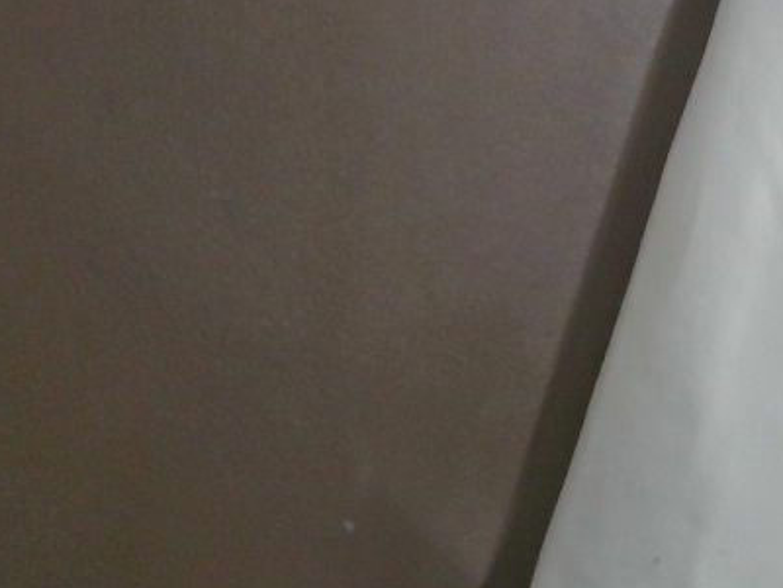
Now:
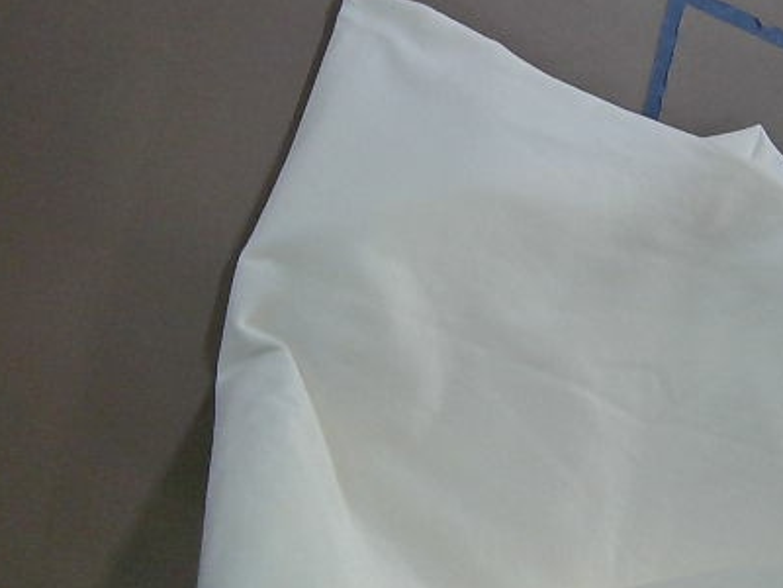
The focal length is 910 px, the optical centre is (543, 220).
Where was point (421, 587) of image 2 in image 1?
[775, 474]
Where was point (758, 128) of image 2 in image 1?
out of view
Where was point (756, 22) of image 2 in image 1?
out of view
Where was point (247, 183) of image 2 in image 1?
out of view
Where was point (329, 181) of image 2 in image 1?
out of view
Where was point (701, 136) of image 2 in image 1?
out of view
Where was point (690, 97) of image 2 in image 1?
out of view
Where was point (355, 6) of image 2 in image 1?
out of view
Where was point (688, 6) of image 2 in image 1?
out of view
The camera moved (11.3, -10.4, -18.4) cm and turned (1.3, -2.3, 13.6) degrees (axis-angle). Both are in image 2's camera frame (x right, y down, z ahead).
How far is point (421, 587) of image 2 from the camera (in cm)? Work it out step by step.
Match in image 1: (775, 474)
Lens distortion: small
With the camera's turn undone = (775, 474) rotated by (-1.3, 2.3, -13.6) degrees = (872, 432)
Disparity in x = 872 - 421 = 451 px
Pixels from centre = 872 - 543 = 329 px
Depth = (focal length × move right - pixels from centre × move ahead) / disparity = (910 × 11.3 - 329 × (-18.4)) / 451 = (10283 - (-6053.6)) / 451 = 16336.6 / 451 = 36.2 cm
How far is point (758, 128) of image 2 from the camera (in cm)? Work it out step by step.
Match in image 1: out of view, so can't triangulate
Estimated depth ≈ 46.7 cm
